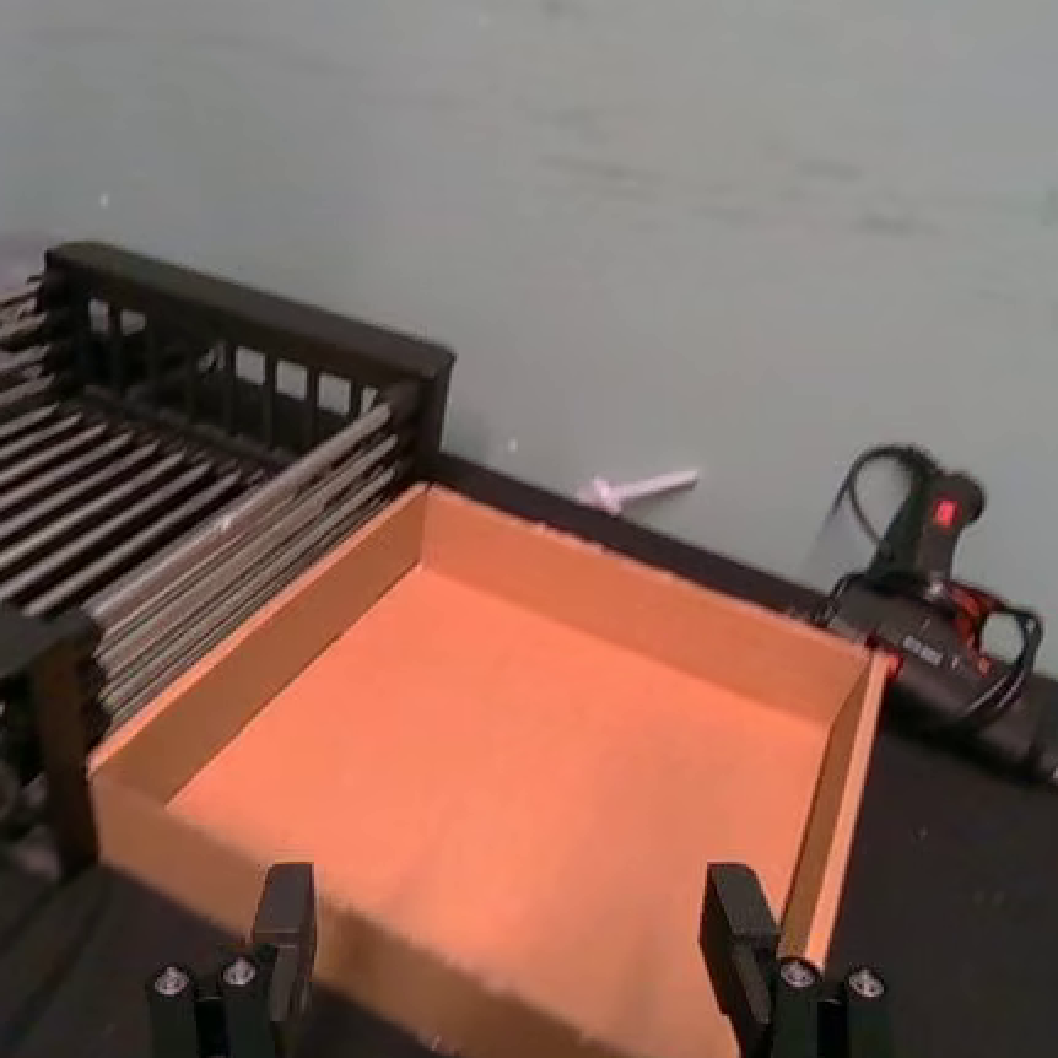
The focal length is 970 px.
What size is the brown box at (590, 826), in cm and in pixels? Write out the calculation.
True size: about 20.0 cm
Endpoints: (188, 674), (833, 918)
Size in the image = sqrt((833 - 188)^2 + (918 - 674)^2) = 690 px
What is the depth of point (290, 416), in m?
0.47
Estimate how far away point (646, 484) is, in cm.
49.0
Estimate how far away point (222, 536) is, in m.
0.30
